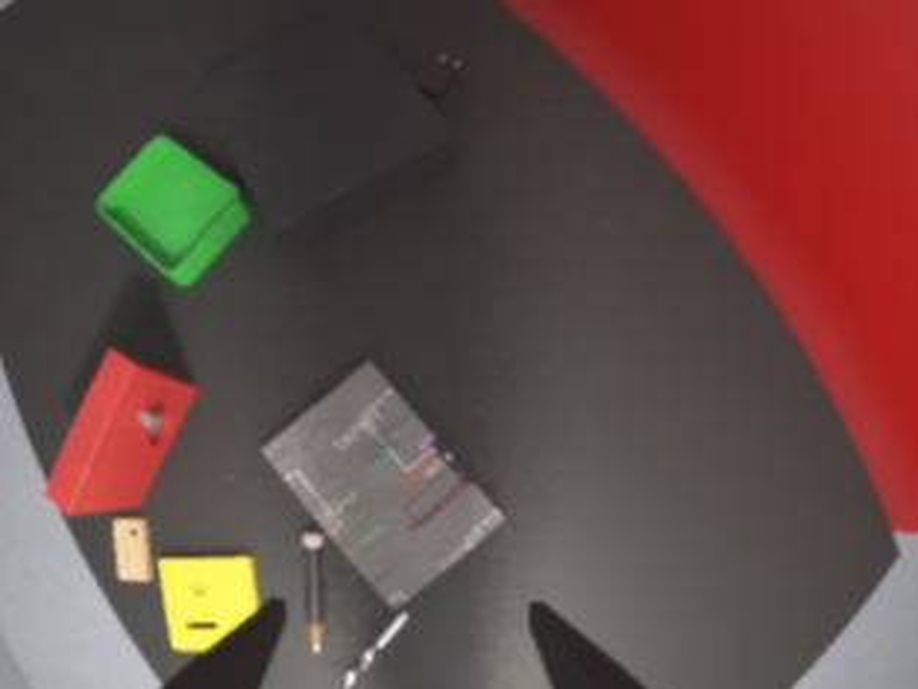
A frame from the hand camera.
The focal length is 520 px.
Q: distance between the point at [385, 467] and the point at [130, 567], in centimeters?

27.7 centimetres.

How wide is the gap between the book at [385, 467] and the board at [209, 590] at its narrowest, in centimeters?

7.4 centimetres.

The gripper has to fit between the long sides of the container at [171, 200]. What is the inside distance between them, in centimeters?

10.4 centimetres.

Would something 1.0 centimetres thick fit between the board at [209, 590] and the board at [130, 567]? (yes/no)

Yes.

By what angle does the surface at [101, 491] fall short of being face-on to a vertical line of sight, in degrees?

90 deg.

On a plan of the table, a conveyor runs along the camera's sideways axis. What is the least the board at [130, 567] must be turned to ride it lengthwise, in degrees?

84 deg.

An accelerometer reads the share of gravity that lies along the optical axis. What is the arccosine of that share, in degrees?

14 deg.

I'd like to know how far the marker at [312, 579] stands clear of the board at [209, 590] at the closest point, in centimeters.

4.5 centimetres.

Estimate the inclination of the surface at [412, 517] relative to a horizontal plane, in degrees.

0 deg.

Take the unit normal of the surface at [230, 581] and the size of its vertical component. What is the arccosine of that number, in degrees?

0 deg.

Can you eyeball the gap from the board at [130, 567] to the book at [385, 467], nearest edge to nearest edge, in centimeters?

14.7 centimetres.

